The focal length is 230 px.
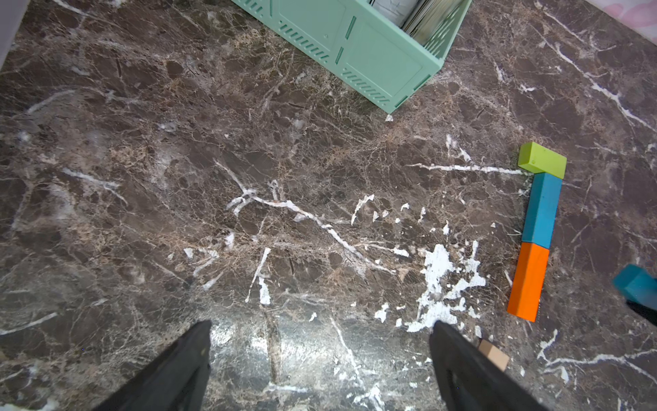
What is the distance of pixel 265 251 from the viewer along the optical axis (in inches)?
9.54

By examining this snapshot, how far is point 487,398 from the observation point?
0.065 meters

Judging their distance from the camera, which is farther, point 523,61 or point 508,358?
point 523,61

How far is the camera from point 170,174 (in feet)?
0.751

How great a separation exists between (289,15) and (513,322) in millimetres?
429

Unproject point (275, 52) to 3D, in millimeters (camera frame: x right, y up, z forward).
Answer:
(-50, 159, 256)

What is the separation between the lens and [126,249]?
21.8 cm

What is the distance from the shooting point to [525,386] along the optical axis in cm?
29.6

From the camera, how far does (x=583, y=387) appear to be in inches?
12.36

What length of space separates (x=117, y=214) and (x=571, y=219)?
0.559 m

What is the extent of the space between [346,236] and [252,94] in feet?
0.586

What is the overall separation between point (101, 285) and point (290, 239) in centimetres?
17.7

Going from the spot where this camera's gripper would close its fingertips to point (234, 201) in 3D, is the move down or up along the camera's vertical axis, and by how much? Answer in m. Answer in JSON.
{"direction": "up", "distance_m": 0.054}

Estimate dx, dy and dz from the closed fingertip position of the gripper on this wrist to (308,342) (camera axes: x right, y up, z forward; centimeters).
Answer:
(-1.3, -8.7, 15.1)

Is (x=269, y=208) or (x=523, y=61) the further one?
(x=523, y=61)

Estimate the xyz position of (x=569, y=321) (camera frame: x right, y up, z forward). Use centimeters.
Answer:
(34.2, -14.8, 31.5)

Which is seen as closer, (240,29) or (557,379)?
(240,29)

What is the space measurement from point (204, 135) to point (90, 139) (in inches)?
3.95

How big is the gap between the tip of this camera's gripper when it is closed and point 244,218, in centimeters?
16.9

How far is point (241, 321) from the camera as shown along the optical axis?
234 millimetres

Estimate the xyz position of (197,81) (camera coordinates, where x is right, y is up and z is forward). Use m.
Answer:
(-0.128, 0.120, 0.239)

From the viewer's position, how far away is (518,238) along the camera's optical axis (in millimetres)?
307

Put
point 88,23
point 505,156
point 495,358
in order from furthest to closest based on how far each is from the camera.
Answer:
point 505,156, point 495,358, point 88,23

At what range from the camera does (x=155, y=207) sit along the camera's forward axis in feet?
0.737

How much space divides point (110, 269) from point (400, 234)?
29.7cm

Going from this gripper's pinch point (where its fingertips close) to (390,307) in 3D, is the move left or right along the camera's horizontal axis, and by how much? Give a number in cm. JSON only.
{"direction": "right", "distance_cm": 8.1}

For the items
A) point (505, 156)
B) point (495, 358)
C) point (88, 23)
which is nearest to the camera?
point (88, 23)
